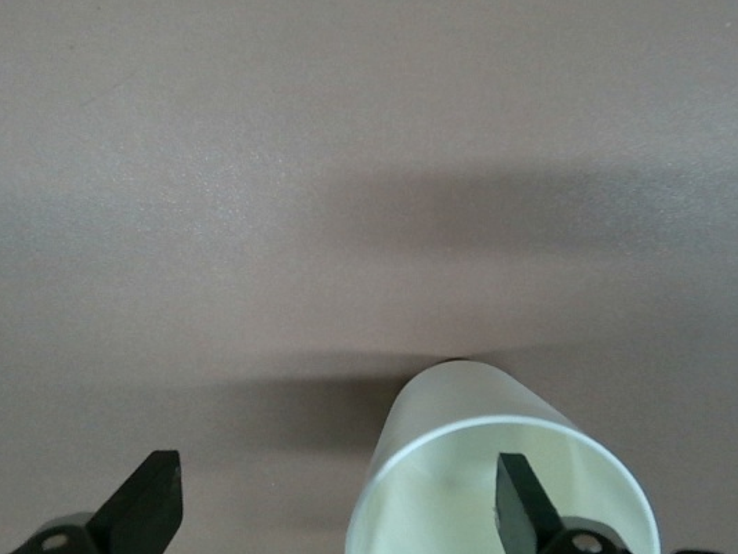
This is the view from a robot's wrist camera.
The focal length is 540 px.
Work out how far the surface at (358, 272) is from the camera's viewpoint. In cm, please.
Measured from the camera, the surface at (358, 272) is 20.7 centimeters away.

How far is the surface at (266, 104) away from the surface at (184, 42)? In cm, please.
The surface at (266, 104) and the surface at (184, 42) sit about 3.7 centimeters from each other.

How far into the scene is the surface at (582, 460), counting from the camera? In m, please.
The camera is separated from the surface at (582, 460) by 0.172 meters.

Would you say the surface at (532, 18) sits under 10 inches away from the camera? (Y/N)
Y

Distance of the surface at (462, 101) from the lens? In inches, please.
The camera sees the surface at (462, 101) at a depth of 7.8 inches.

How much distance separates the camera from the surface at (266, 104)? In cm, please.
The surface at (266, 104) sits 20.0 centimeters from the camera.

